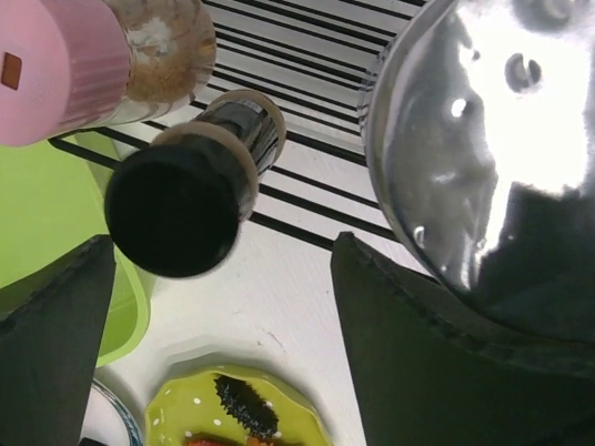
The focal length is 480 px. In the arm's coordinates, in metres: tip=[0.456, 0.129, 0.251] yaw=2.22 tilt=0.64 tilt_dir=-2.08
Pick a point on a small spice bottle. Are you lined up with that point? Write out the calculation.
Small spice bottle: pixel (80, 52)
Spot straight below the gripper: (313, 120)
Error right in the image: about -0.036 m
Error up in the image: about 0.057 m
Image right, in the arm's axes = (cos(yaw), sin(yaw)) = (cos(2.22), sin(2.22)) = (-0.605, 0.797)
Image up, in the arm's axes = (-sin(yaw), cos(yaw)) = (-0.797, -0.605)
Move = error right * image right + error up * image up = -0.036 * (-0.605, 0.797) + 0.057 * (-0.797, -0.605) = (-0.024, -0.063) m
Goal = tip + move = (0.456, 0.129) + (-0.024, -0.063) = (0.432, 0.066) m
Distance to move = sqrt((-0.024)^2 + (-0.063)^2) = 0.067 m
Lined up (within 0.02 m)? 0.067 >= 0.02, so no
